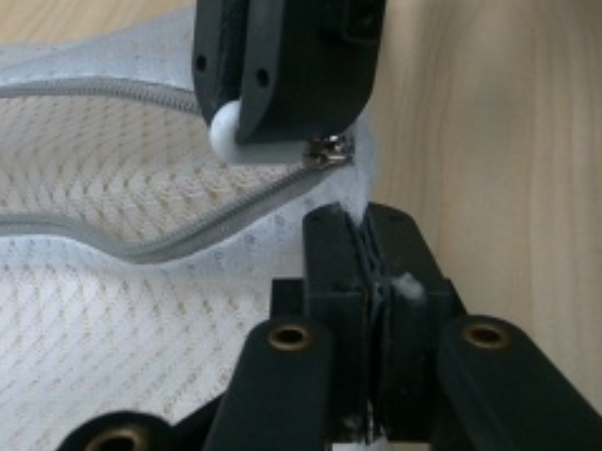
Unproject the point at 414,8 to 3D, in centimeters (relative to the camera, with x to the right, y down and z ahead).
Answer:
(3.4, -6.6, 16.3)

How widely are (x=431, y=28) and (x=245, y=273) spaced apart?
93 millimetres

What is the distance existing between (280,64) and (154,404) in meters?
0.066

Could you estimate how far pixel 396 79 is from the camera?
0.494ft

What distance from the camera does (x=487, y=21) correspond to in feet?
0.502

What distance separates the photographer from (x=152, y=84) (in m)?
0.167

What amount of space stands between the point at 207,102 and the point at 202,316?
0.044 metres

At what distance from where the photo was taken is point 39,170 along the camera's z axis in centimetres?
16.2

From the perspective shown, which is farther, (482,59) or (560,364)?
(482,59)

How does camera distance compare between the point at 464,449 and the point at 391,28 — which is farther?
the point at 391,28

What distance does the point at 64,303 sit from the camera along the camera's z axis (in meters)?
0.124

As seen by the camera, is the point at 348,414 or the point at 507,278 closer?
the point at 348,414

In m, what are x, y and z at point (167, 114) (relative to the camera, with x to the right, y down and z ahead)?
(-0.039, -0.033, 0.160)

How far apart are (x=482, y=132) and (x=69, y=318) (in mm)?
106

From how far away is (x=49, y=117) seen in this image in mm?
172

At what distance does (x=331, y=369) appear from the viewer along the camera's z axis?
0.063 metres

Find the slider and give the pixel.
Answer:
[326,154]

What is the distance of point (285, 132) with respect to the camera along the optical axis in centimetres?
8.8
